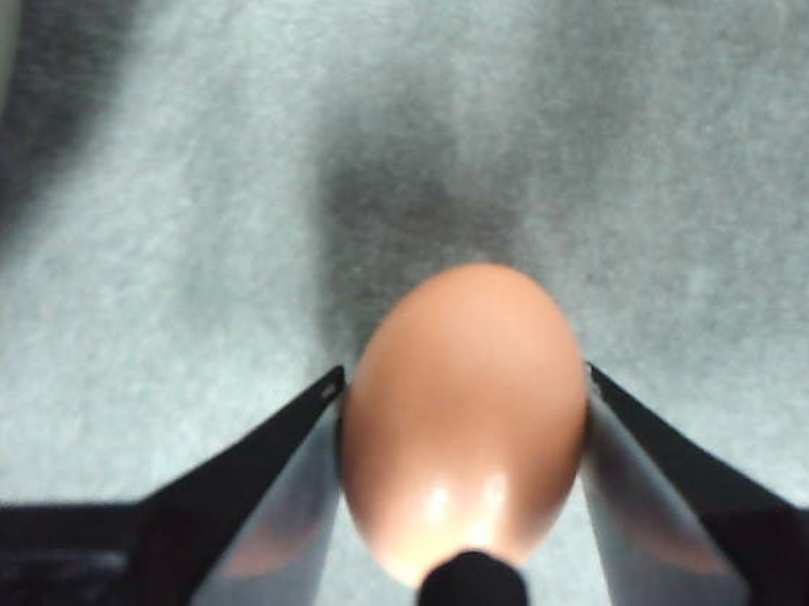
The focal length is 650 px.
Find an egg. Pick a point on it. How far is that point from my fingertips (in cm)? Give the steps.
Where the fingertips would meet: pixel (462, 382), depth ≈ 13.4 cm
Egg: pixel (466, 402), depth ≈ 9.7 cm
Forward = object depth - fingertip depth = 9.7 - 13.4 = -3.7 cm
Right of the fingertips ≈ 0.1 cm
Down from the fingertips ≈ -0.4 cm
Total distance = √(forward² + right² + down²) = √((-3.7)² + 0.1² + (-0.4)²) = 3.7 cm
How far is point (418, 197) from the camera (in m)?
0.14
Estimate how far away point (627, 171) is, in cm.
13.5
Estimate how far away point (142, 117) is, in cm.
13.3
